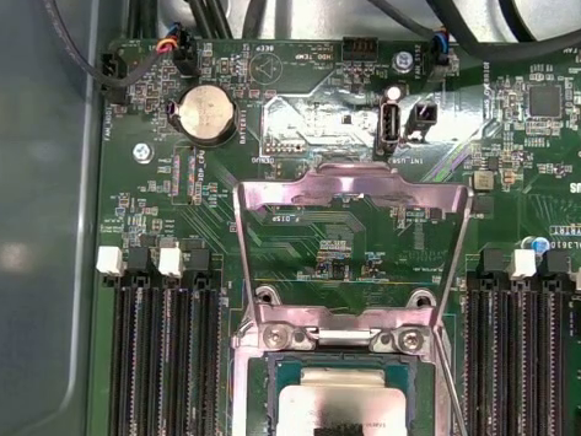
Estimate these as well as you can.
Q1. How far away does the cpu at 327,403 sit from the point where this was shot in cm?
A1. It's 15.9 centimeters away.

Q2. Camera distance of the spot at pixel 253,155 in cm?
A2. I'd estimate 18.1 centimeters.

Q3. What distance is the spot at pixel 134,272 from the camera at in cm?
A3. About 16.4 centimeters.

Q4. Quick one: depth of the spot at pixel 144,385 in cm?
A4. I'd say 17.0 centimeters.

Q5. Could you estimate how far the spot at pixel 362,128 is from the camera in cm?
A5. Roughly 17.9 centimeters.

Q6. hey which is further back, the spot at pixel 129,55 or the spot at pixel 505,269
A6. That's the spot at pixel 129,55.

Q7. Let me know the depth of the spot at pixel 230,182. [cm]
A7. 18.0 centimeters from the camera.

